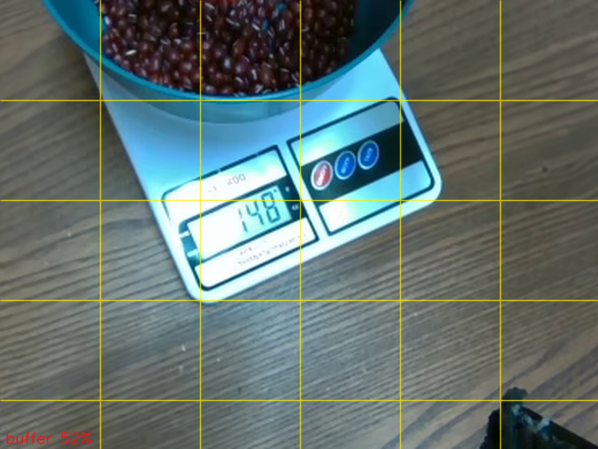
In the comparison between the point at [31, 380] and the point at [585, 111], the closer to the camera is the point at [31, 380].
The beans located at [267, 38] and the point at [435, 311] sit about 17.3cm from each other.
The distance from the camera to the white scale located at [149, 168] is 27.2cm.
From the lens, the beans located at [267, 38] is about 26.7cm away.
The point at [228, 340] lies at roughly 28.0cm from the camera.
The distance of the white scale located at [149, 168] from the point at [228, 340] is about 10.1cm.
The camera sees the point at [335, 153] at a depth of 29.1cm.
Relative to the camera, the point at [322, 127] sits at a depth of 29.1cm.
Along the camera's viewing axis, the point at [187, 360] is 27.4cm out.
